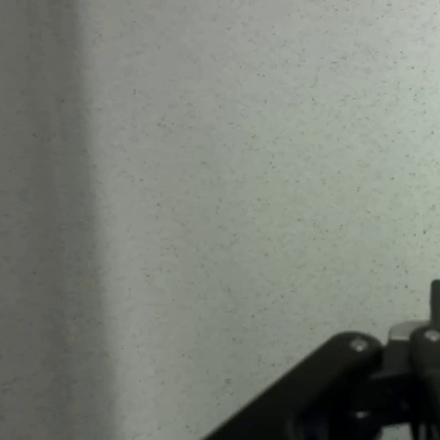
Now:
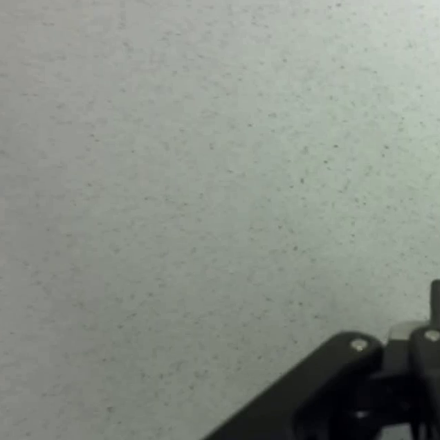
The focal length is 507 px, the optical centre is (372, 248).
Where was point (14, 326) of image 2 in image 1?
[177, 293]
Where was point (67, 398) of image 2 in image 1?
[199, 360]
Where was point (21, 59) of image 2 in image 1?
[239, 97]
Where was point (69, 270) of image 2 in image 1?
[228, 260]
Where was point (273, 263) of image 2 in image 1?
[385, 293]
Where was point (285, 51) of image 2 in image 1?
[437, 126]
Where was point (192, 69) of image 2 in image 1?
[361, 127]
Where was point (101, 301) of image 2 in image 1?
[245, 290]
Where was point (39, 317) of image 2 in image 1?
[197, 291]
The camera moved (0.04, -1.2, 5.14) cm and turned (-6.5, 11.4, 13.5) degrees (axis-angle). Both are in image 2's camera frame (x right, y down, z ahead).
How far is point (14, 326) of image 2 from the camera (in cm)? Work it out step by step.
Match in image 1: (177, 293)
Lens distortion: small
Corrected for the turn = (177, 293) rotated by (6.5, -11.4, -13.5) degrees = (64, 298)
Parallax in x = 64 - 14 = 50 px
Pixels from centre = 64 - 372 = -308 px
Depth = (focal length × move right - pixels from centre × move ahead) / parallax = (507 × 0.04 - (-308) × 5.14) / 50 = (20.28 - (-1583.12)) / 50 = 1603.4 / 50 = 32.1 cm
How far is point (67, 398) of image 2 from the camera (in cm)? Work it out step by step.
Match in image 1: (199, 360)
Lens distortion: small
Corrected for the turn = (199, 360) rotated by (6.5, -11.4, -13.5) degrees = (111, 360)
Parallax in x = 111 - 67 = 44 px
Pixels from centre = 111 - 372 = -261 px
Depth = (focal length × move right - pixels from centre × move ahead) / parallax = (507 × 0.04 - (-261) × 5.14) / 44 = (20.28 - (-1341.54)) / 44 = 1361.82 / 44 = 31.0 cm
